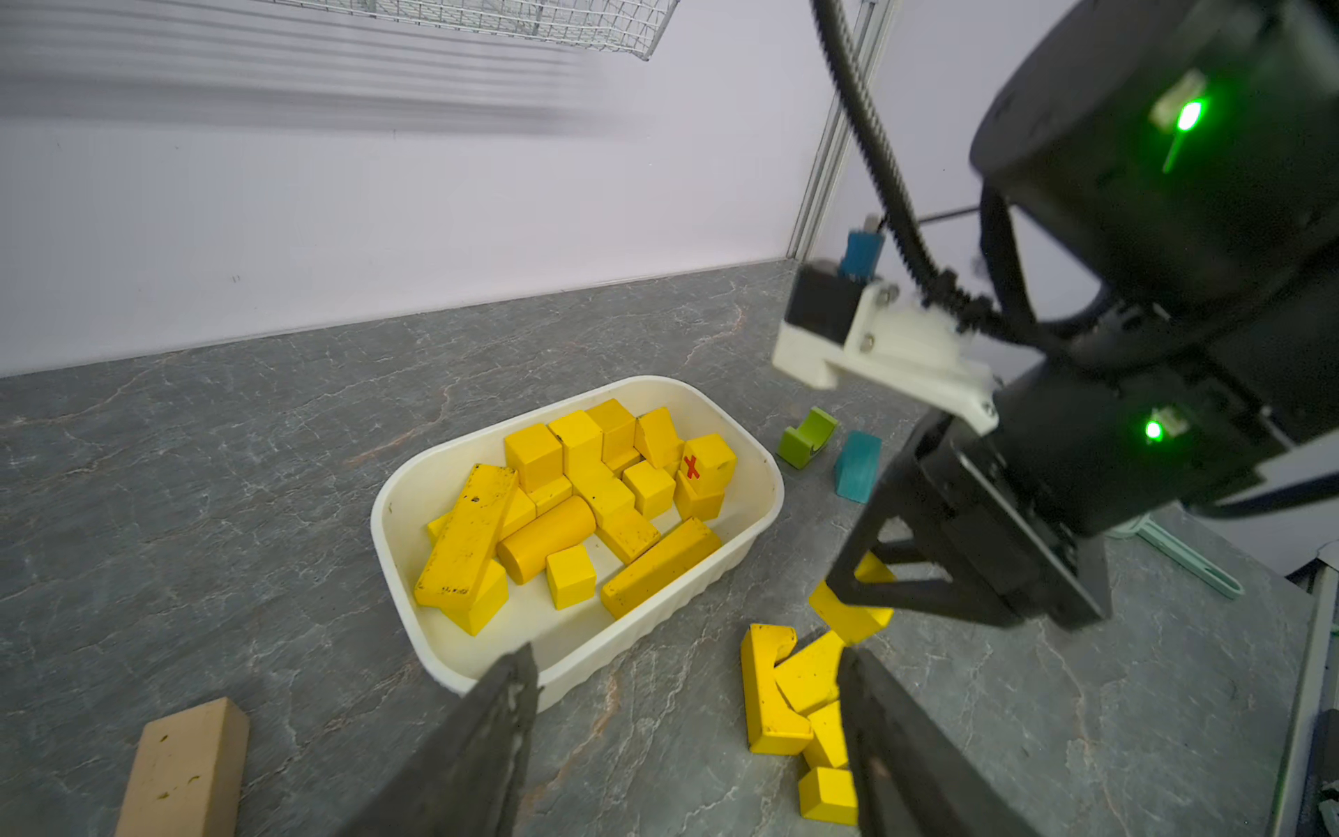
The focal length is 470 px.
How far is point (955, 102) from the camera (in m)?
0.65
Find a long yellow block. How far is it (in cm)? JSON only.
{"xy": [457, 562], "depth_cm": 27.0}
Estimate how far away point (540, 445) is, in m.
0.33
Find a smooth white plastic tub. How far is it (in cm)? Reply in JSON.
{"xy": [551, 629], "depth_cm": 29.6}
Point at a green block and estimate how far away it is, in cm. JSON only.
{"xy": [802, 440], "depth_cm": 43.5}
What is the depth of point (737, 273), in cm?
75.4
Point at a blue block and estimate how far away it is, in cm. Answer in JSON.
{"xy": [858, 463], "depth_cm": 42.5}
